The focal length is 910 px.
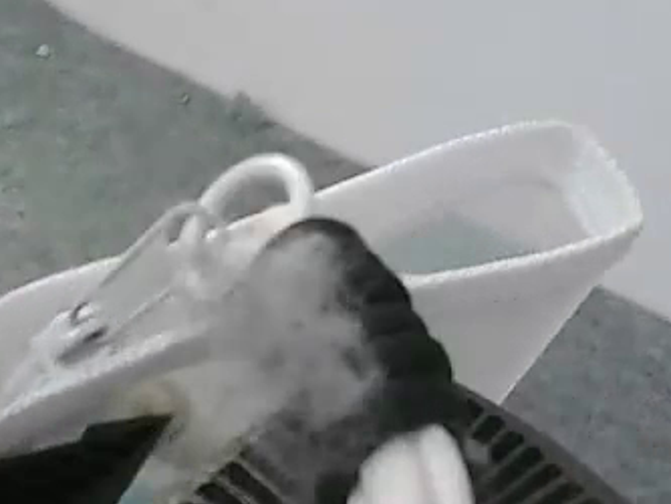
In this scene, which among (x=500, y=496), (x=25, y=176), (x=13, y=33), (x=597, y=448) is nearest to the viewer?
(x=500, y=496)

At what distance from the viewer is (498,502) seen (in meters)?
0.104

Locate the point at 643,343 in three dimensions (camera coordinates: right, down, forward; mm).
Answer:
(157, 48, 453)

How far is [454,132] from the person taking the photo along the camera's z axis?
0.512 m

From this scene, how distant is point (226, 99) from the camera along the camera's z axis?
60.7cm

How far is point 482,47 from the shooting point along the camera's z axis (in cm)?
47.9

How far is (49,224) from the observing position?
47.9cm

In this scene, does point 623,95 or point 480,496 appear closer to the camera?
point 480,496

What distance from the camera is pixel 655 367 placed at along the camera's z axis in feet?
1.439

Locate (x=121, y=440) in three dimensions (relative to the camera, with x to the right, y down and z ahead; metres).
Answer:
(-0.032, 0.029, 0.149)

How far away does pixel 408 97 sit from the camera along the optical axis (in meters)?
0.524

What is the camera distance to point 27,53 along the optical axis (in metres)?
0.625

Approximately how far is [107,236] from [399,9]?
0.197 meters

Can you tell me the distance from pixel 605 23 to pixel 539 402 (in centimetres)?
18.8

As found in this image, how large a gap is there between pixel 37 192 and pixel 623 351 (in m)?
0.313

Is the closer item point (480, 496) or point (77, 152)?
point (480, 496)

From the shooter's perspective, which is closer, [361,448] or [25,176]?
[361,448]

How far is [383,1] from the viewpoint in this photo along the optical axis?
0.508 metres

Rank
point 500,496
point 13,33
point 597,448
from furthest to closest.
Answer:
1. point 13,33
2. point 597,448
3. point 500,496

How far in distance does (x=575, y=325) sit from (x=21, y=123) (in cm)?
33.6

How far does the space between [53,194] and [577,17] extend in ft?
0.941

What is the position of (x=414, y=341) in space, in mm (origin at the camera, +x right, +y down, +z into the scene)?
(10, 12, 121)

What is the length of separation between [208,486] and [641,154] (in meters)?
0.385
